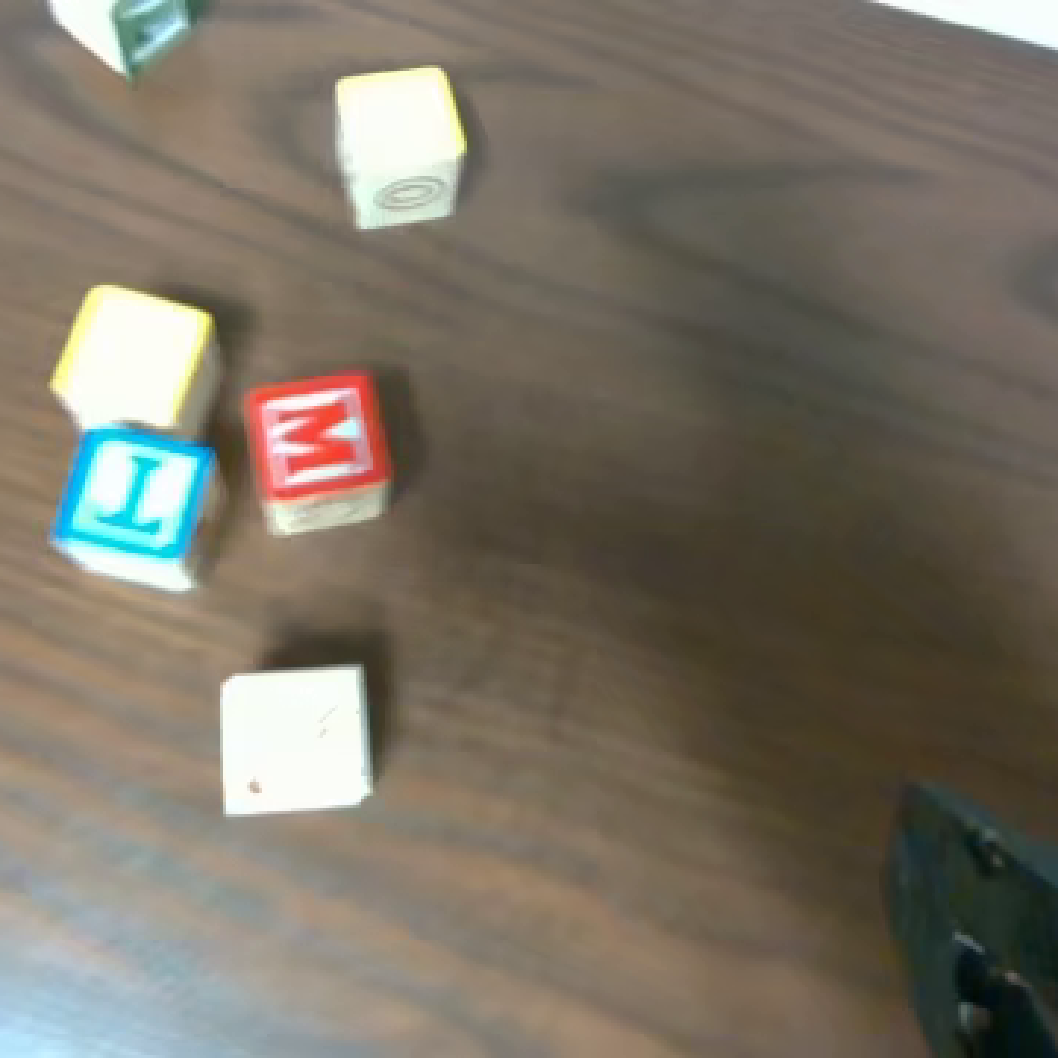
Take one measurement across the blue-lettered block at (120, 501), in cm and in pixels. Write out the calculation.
Physical size ≈ 3.4 cm
Edge pixels: (65, 487), (204, 522)
Size in pixels = √((204 − 65)² + (522 − 487)²) = 143 px
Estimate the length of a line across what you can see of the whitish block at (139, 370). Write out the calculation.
Physical size ≈ 3.3 cm
Edge pixels: (125, 423), (159, 298)
Size in pixels = √((159 − 125)² + (423 − 298)²) = 130 px
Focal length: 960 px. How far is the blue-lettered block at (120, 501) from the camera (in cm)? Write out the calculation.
Distance = focal length × physical size / size in pixels = 960 × 3.4 / 143 = 22.8 cm
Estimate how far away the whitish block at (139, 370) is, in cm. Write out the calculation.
Distance = focal length × physical size / size in pixels = 960 × 3.3 / 130 = 24.4 cm
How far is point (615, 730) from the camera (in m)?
0.25
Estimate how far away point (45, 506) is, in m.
0.26
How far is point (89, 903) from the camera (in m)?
0.23
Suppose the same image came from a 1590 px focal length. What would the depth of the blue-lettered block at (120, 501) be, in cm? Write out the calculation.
Distance = focal length × physical size / size in pixels = 1590 × 3.4 / 143 = 37.8 cm
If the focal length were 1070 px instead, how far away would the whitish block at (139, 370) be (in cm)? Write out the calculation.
Distance = focal length × physical size / size in pixels = 1070 × 3.3 / 130 = 27.2 cm
